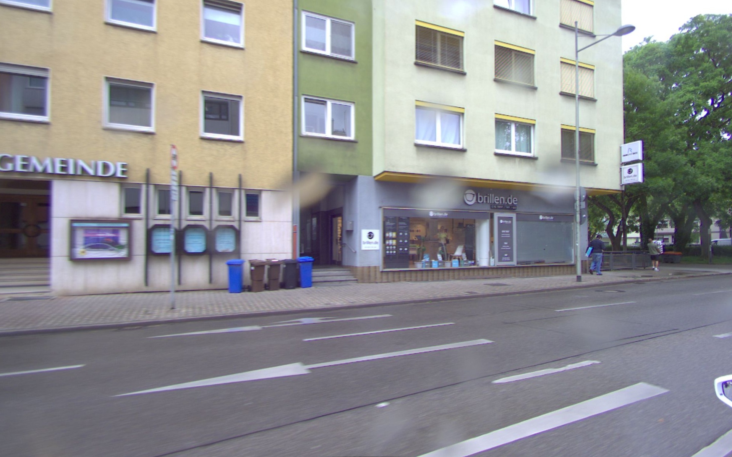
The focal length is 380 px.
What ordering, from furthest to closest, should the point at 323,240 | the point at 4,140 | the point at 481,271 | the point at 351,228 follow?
1. the point at 323,240
2. the point at 481,271
3. the point at 351,228
4. the point at 4,140

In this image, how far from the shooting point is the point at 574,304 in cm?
885

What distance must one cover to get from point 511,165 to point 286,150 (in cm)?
892

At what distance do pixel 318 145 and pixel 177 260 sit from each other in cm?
576

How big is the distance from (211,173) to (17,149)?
4724mm

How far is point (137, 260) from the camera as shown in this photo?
11.0 metres

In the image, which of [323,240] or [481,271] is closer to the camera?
[481,271]

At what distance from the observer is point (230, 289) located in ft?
37.0

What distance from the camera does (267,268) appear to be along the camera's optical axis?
38.4 ft

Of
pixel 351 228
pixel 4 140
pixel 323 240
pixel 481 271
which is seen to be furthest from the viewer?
pixel 323 240

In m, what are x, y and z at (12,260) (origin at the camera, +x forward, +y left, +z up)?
(12.01, 11.21, -0.99)

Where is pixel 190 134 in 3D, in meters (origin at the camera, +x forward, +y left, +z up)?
(11.54, 5.36, 2.77)

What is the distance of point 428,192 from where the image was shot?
14.8 meters

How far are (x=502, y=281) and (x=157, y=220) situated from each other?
37.9 feet

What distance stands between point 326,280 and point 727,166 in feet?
82.0

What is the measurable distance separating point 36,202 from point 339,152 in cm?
1126

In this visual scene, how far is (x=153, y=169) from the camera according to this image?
1115 centimetres

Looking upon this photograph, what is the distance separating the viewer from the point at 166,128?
11321 millimetres

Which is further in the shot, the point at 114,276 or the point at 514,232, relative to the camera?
the point at 514,232

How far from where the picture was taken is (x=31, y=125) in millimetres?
10076

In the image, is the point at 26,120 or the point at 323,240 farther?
the point at 323,240

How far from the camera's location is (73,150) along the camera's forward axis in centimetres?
1043

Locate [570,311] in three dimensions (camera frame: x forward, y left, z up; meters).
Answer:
(7.93, -4.34, -1.69)
